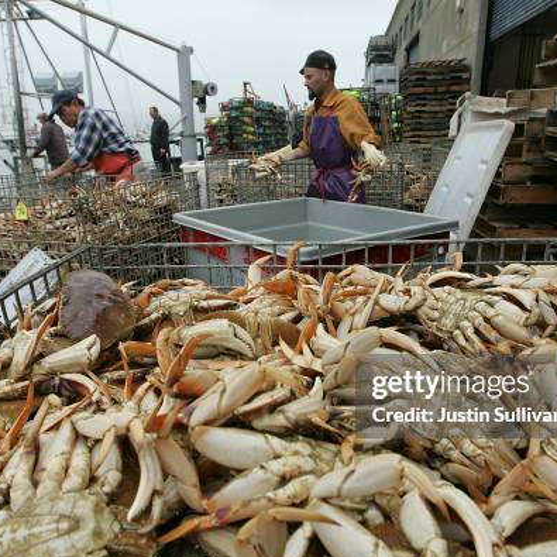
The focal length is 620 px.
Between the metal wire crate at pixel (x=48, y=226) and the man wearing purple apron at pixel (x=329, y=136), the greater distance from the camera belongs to the man wearing purple apron.
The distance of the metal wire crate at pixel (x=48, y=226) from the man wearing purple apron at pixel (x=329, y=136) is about 1.71 m.
